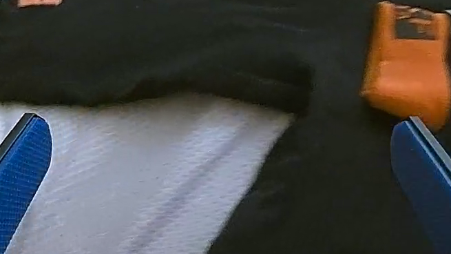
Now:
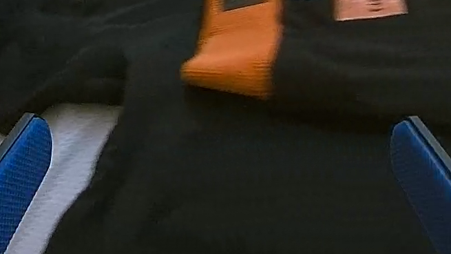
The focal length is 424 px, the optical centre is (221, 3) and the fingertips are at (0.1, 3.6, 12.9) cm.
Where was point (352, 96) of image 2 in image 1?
out of view
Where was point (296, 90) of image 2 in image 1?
out of view
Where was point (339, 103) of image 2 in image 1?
out of view
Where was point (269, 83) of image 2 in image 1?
[447, 119]
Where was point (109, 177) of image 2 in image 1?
[289, 186]
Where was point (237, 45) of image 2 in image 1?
[413, 75]
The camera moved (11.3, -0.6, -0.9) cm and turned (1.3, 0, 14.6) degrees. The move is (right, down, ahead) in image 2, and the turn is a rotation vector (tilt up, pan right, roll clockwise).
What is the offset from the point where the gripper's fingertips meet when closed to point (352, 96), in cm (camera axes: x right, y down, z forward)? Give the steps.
Same point in image 1: out of view, so can't triangulate
Depth ≈ 20.1 cm
Right of the camera ≈ 6.5 cm
Down from the camera ≈ 4.6 cm
Offset = (right, down, depth) - fingertips = (6.5, 4.6, 20.1) - (0.1, 3.6, 12.9) = (6.4, 1.0, 7.2) cm
If I closed now, would that point be between the fingertips? no
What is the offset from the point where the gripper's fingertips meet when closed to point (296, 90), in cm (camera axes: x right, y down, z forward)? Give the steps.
Same point in image 1: out of view, so can't triangulate
Depth ≈ 21.2 cm
Right of the camera ≈ 3.9 cm
Down from the camera ≈ 4.4 cm
Offset = (right, down, depth) - fingertips = (3.9, 4.4, 21.2) - (0.1, 3.6, 12.9) = (3.8, 0.8, 8.3) cm
If I closed now, would that point be between the fingertips? no
